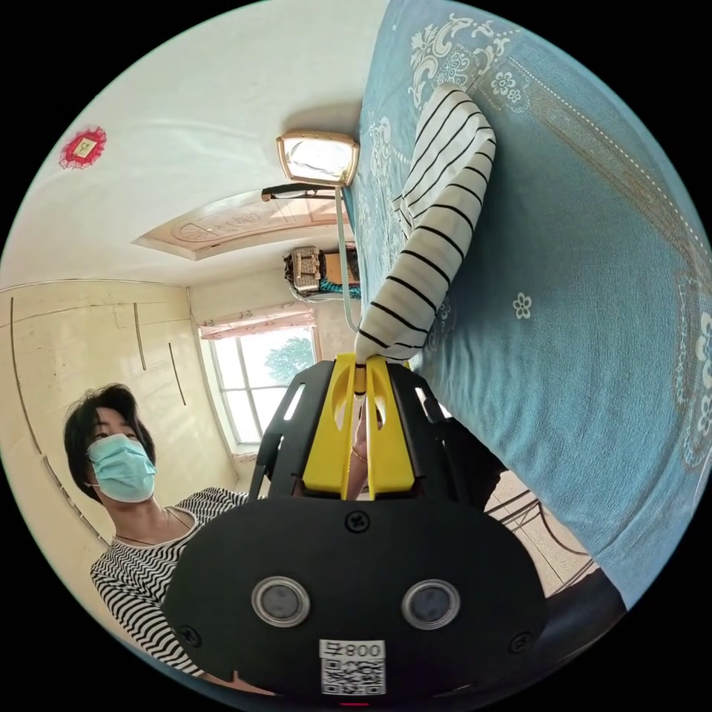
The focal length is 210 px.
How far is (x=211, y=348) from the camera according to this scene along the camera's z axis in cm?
381.1

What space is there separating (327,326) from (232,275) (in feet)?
6.538

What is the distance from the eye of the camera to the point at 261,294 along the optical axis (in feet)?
11.142

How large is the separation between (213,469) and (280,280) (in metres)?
3.996

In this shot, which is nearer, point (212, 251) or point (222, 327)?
point (212, 251)

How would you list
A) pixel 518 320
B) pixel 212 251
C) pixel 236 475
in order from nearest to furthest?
pixel 518 320
pixel 212 251
pixel 236 475

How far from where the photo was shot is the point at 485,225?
0.566 feet

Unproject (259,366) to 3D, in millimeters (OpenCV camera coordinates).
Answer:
(-1933, 80, 3968)

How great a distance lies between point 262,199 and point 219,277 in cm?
258.2

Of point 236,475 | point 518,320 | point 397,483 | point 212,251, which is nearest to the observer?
point 397,483

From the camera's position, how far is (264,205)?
4.700 ft

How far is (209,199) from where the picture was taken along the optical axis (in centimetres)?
100.7

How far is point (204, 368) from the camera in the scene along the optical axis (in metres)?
3.667

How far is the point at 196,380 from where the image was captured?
3.505m

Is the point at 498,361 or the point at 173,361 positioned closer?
the point at 498,361

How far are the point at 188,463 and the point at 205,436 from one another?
0.819 m

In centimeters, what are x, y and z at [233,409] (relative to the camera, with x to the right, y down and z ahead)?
(-277.5, 107.9, 425.8)

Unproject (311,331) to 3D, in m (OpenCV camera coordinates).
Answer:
(-0.780, -0.568, 3.670)

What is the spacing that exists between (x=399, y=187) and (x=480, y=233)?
360mm

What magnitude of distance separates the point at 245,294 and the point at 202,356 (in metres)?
1.606

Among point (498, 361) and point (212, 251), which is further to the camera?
point (212, 251)

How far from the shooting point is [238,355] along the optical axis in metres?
3.865

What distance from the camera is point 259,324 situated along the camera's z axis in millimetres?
3557
